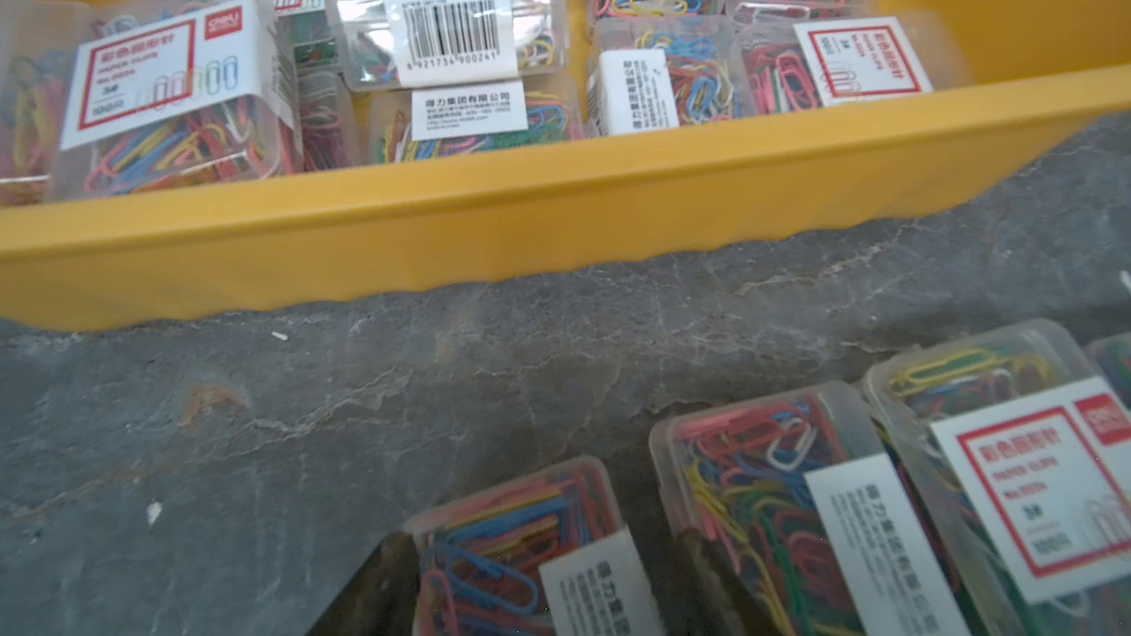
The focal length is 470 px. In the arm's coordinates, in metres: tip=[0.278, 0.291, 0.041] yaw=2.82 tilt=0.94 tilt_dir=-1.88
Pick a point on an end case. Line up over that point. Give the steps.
End case: at (511, 564)
Spot straight below the gripper: (547, 553)
Gap right in the picture ~ -0.009 m
Gap up in the picture ~ -0.003 m
Picture right, in the arm's axes = (cos(yaw), sin(yaw)) = (cos(2.82), sin(2.82)) = (-0.949, 0.316)
Picture up, in the arm's axes = (-sin(yaw), cos(yaw)) = (-0.316, -0.949)
Move = gap right * picture right + gap up * picture up = -0.009 * (-0.949, 0.316) + (-0.003) * (-0.316, -0.949) = (0.009, 0.000) m
New position = tip + move = (0.278, 0.291) + (0.009, 0.000) = (0.287, 0.291) m
Length of the move = sqrt(0.009**2 + 0.000**2) = 0.009 m
Lined up to begin with (within 0.02 m)? 0.009 < 0.02, so yes
